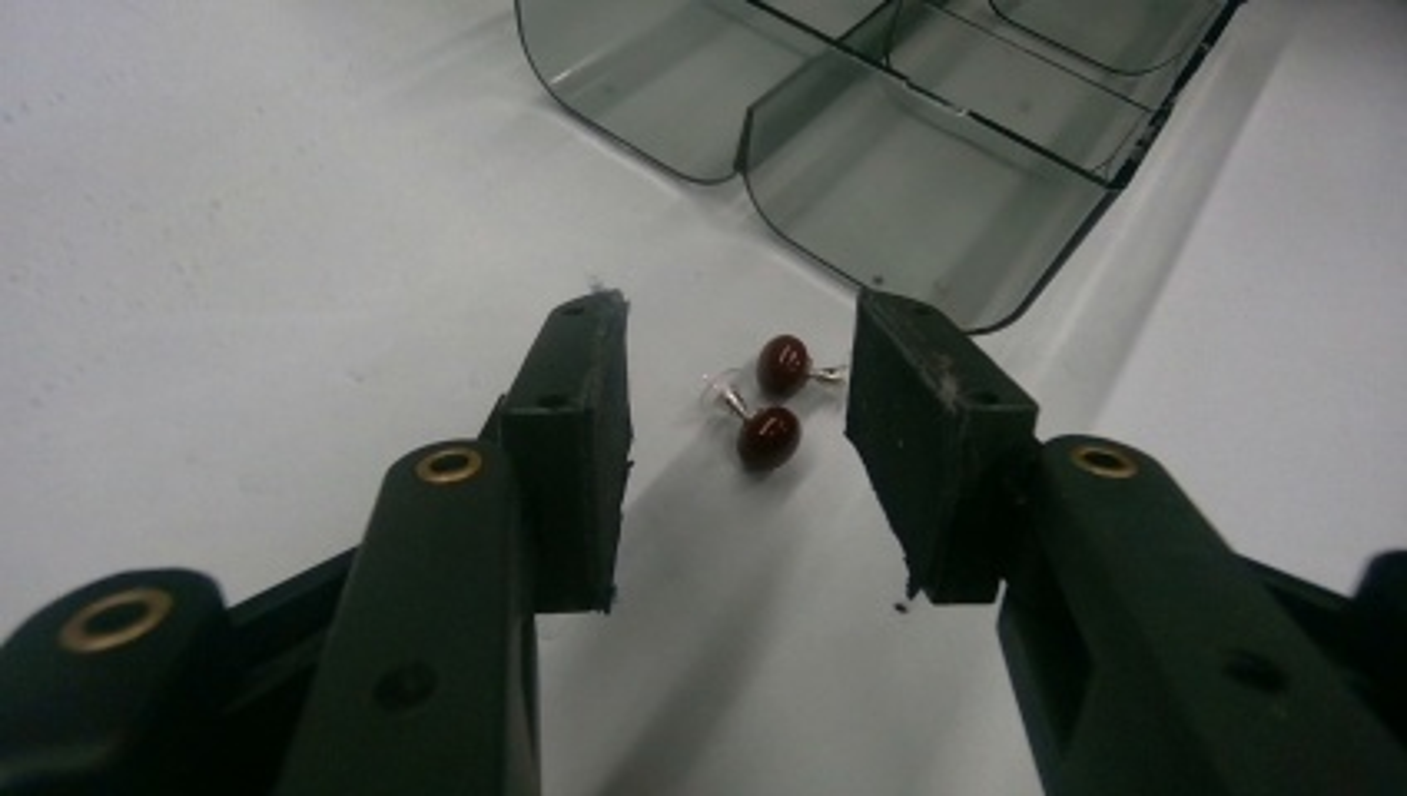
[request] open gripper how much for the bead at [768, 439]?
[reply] I'd put it at 1.1 cm.
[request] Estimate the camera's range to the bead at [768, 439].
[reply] Looks like 11.9 cm.
